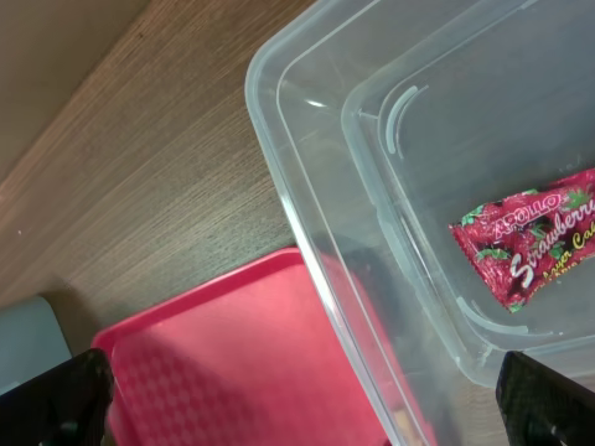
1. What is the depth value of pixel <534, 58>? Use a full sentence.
Seen from the camera, pixel <534, 58> lies at a depth of 19.5 centimetres.
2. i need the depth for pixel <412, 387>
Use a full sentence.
The distance between the lens and pixel <412, 387> is 24.7 centimetres.
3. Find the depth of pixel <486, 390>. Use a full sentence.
Pixel <486, 390> sits 23.2 centimetres from the camera.
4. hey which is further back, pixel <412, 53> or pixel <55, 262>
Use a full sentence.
When pixel <412, 53> and pixel <55, 262> are compared by camera distance, the farther is pixel <55, 262>.
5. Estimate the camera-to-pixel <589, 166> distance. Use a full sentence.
The distance from the camera to pixel <589, 166> is 19.1 centimetres.
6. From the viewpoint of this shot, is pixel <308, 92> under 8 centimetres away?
No
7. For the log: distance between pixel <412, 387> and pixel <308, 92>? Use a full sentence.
From pixel <412, 387> to pixel <308, 92> it is 18.5 centimetres.
